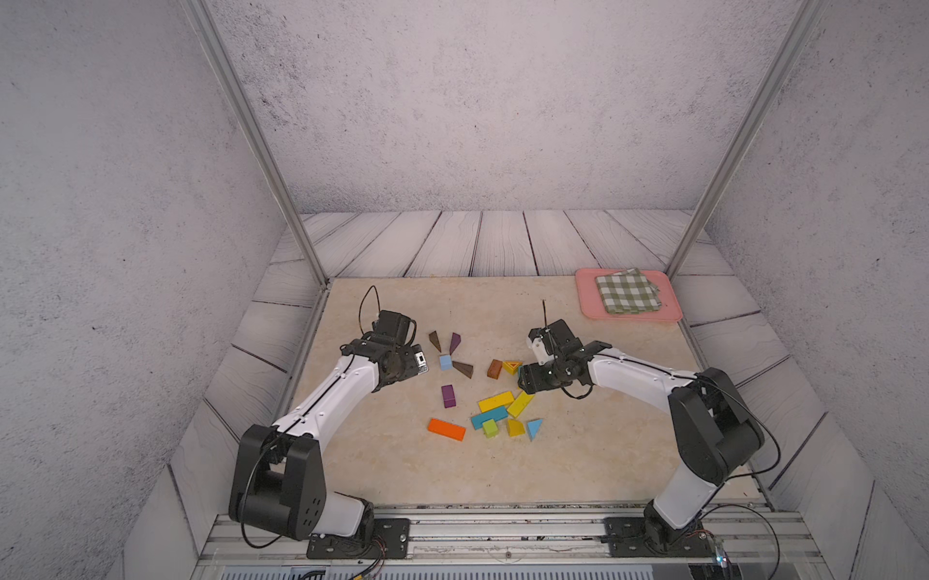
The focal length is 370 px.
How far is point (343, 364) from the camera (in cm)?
57.9
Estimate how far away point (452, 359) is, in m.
1.017
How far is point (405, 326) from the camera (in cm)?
72.8
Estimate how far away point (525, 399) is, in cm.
94.4
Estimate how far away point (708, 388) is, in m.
0.523
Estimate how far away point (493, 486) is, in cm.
81.5
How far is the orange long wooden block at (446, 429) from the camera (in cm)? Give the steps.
Edges: (428, 424), (464, 434)
Physical size ≈ 9.3 cm
Size in pixels = √((464 - 428)² + (434 - 424)²) = 37 px
Distance = focal length · physical size / size in pixels = 370 · 9.3 / 37 = 93.0 cm
